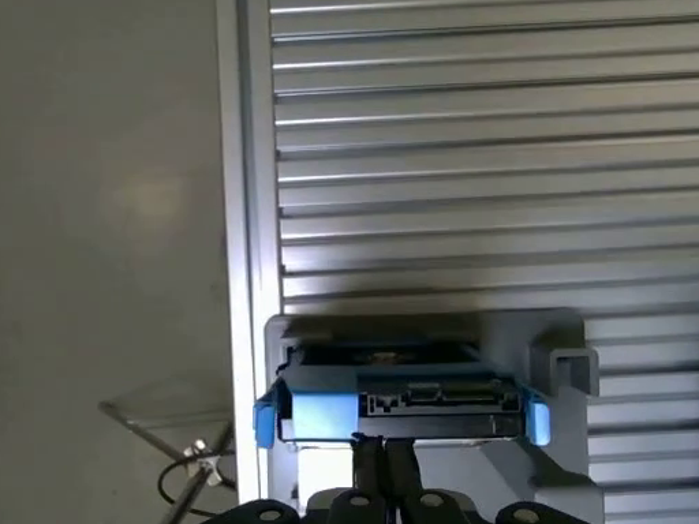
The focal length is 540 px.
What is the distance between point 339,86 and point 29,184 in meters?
1.106

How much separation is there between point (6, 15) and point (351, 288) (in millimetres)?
1307

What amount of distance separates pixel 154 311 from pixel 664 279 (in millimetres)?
1052

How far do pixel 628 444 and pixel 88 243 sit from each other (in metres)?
1.152

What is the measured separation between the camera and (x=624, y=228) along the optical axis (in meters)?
0.374

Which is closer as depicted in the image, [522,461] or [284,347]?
[522,461]

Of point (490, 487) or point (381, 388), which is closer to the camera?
point (381, 388)

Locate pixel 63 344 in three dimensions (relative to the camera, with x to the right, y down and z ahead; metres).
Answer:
(-0.644, 0.186, 1.194)

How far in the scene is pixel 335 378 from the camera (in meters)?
0.235

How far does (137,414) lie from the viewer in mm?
1188

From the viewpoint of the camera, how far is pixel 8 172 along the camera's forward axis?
3.956ft

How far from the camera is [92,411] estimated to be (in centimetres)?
119.0

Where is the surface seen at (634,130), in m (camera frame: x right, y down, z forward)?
(0.199, -0.092, 0.375)

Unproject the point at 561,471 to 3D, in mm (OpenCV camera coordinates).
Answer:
(95, 94, 242)

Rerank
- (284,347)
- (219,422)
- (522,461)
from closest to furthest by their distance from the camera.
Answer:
(522,461) → (284,347) → (219,422)

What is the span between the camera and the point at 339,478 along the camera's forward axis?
34.7cm

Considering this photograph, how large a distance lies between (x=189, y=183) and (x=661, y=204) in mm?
1019

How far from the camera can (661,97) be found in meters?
0.375

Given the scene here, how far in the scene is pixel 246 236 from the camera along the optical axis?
1.216 feet

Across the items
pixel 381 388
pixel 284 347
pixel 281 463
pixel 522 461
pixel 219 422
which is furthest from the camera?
pixel 219 422

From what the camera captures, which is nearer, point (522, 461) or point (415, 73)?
point (522, 461)

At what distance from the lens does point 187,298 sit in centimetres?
119.4

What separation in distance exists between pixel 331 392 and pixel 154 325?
107.3 centimetres
